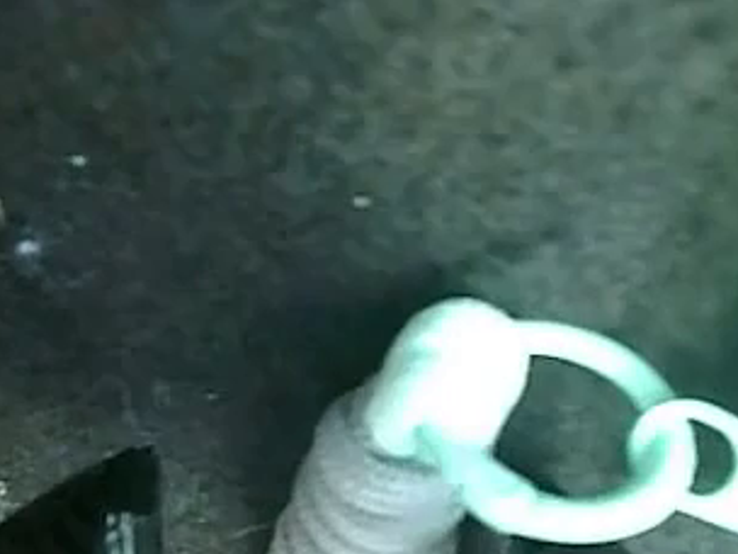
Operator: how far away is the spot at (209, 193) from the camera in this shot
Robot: Maybe 108 millimeters.
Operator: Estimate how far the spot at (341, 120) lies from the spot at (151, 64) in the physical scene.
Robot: 18 millimeters
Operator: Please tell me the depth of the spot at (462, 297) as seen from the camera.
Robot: 110 millimeters, roughly.
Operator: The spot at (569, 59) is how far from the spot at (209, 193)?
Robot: Roughly 36 millimeters.
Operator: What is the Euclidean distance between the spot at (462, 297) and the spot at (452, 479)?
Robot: About 18 millimeters apart.
